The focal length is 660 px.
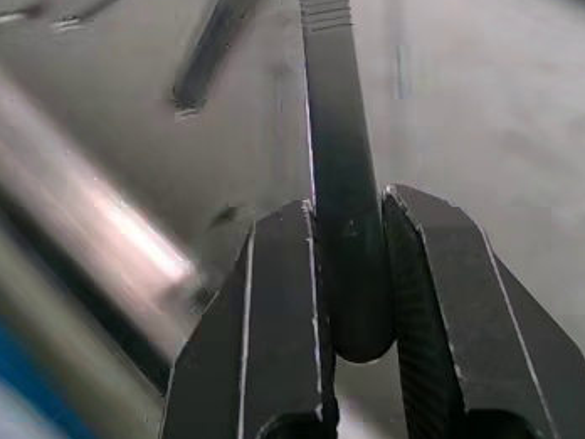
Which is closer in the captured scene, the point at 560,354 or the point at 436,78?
the point at 560,354

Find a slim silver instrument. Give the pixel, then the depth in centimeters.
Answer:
(323, 96), 11.1 centimeters

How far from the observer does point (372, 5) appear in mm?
207

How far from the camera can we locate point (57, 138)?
0.175 metres

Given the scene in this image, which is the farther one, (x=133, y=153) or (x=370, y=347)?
(x=133, y=153)

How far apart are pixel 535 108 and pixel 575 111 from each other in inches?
0.46

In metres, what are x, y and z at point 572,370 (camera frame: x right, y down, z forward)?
(0.027, 0.014, 0.064)

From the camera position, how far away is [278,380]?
62 mm

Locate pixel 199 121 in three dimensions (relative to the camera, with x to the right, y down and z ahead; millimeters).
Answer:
(-26, -27, 181)

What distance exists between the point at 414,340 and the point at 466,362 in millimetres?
12

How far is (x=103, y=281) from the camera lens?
0.152 m

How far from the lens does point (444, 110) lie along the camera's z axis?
186 mm

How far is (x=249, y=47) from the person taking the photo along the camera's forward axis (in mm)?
196

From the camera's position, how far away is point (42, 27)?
199mm

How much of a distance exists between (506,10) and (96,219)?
14.2 centimetres

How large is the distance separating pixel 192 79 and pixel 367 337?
0.124m

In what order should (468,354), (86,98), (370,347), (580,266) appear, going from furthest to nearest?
(86,98) > (580,266) > (370,347) > (468,354)

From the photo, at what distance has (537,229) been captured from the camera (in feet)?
0.547
